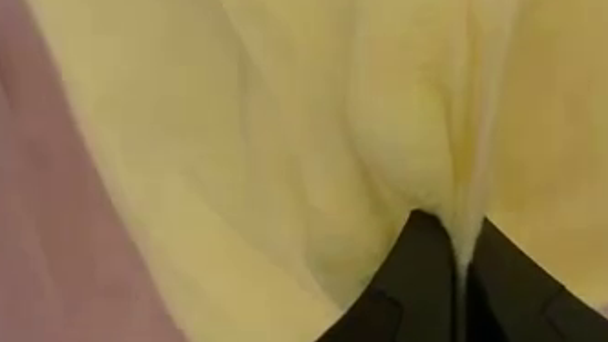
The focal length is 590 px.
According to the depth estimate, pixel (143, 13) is 21.5 cm from the camera.
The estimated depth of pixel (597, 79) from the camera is 13.8 cm.
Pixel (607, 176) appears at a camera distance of 14.0 cm.
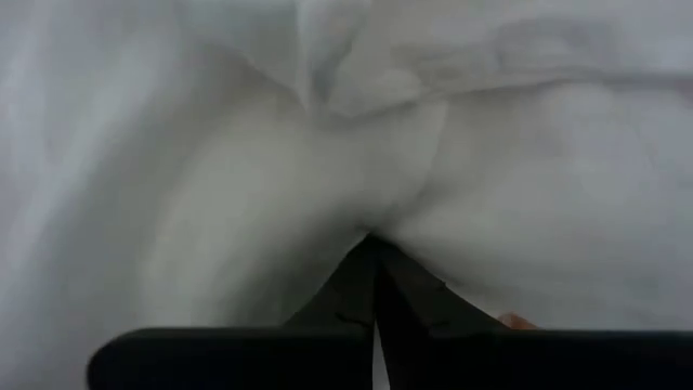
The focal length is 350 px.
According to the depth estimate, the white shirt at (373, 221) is 10.4 cm from the camera.
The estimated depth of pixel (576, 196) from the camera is 9.8 cm.
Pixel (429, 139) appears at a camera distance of 10.0 cm.
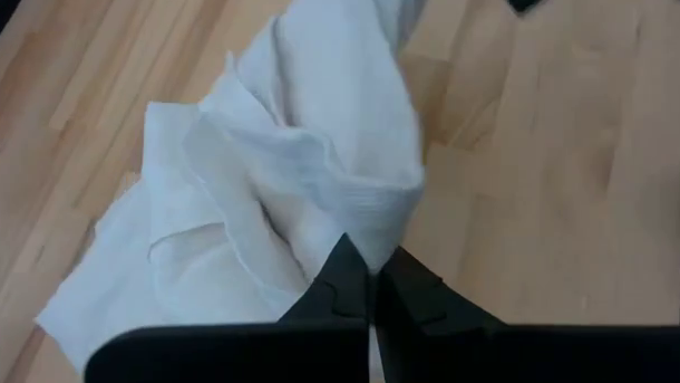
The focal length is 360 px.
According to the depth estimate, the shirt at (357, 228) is 9.0 cm from the camera.
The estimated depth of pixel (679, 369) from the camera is 3.6 cm.
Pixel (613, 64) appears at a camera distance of 29.6 cm.
